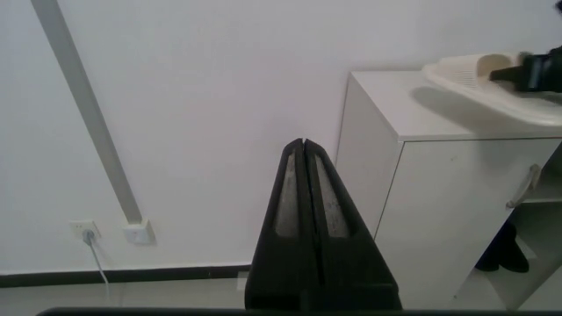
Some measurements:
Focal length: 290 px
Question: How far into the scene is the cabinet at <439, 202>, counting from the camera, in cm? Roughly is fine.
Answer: 53 centimeters

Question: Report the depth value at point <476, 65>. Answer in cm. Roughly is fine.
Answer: 44 centimeters

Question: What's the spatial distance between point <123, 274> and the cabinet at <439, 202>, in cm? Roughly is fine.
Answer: 108 centimeters

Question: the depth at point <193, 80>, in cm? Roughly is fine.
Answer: 67 centimeters

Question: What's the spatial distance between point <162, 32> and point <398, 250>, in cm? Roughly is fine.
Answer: 69 centimeters

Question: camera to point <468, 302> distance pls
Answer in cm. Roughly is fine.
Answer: 94 centimeters

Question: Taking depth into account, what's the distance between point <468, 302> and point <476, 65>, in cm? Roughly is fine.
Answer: 86 centimeters

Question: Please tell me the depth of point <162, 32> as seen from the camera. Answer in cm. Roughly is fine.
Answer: 61 centimeters

